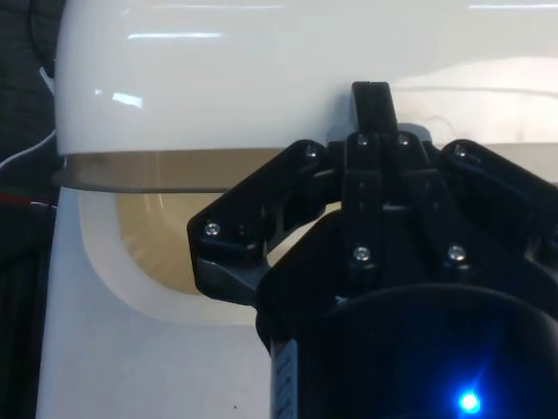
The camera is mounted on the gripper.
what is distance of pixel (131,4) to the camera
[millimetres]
261 millimetres
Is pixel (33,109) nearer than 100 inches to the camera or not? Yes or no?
Yes
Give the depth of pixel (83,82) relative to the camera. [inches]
10.7 inches
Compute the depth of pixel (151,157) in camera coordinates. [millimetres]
277 millimetres
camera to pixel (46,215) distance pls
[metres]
1.400 metres
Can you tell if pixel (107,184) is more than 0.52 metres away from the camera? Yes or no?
No
